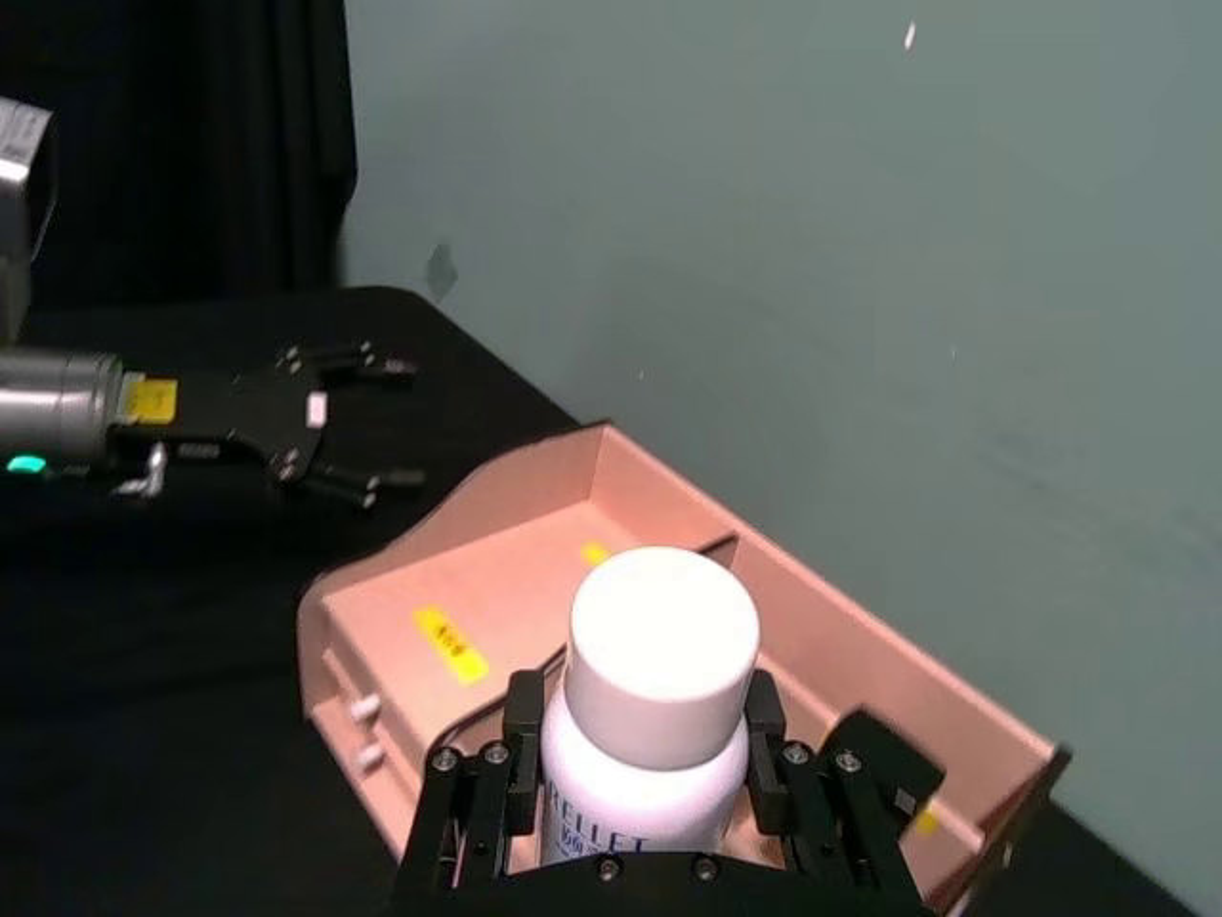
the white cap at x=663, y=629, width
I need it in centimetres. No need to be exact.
The white cap at x=663, y=629 has a width of 3 cm.
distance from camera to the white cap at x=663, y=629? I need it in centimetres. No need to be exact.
The camera sees the white cap at x=663, y=629 at a depth of 13 cm.
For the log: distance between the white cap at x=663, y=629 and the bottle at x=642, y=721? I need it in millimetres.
The real-world distance between the white cap at x=663, y=629 and the bottle at x=642, y=721 is approximately 16 mm.
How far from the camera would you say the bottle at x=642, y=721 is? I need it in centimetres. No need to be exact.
Measured from the camera, the bottle at x=642, y=721 is 12 cm away.
